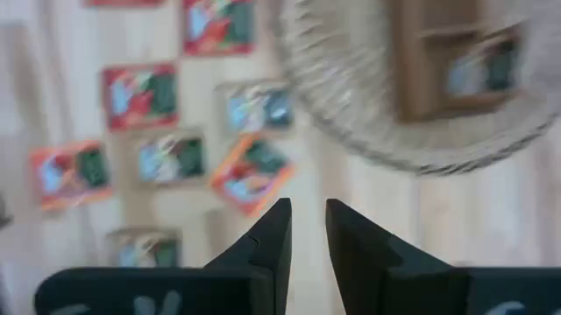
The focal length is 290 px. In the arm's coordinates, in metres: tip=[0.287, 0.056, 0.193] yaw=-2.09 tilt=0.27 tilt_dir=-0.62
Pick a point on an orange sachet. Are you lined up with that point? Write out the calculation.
Orange sachet: pixel (252, 171)
Where the gripper would land: (285, 159)
Offset right in the picture ≈ -0.036 m
Offset up in the picture ≈ -0.014 m
Picture right, in the arm's axes = (cos(yaw), sin(yaw)) = (cos(-2.09), sin(-2.09)) = (-0.496, -0.868)
Picture up, in the arm's axes = (-sin(yaw), cos(yaw)) = (0.868, -0.496)
Move = offset right × picture right + offset up × picture up = -0.036 × (-0.496, -0.868) + (-0.014) × (0.868, -0.496) = (0.006, 0.038) m
Goal = tip + move = (0.287, 0.056) + (0.006, 0.038) = (0.293, 0.094) m
Distance to move = √(0.006² + 0.038²) = 0.038 m
Lined up (within 0.02 m)? 0.038 ≥ 0.02, so no
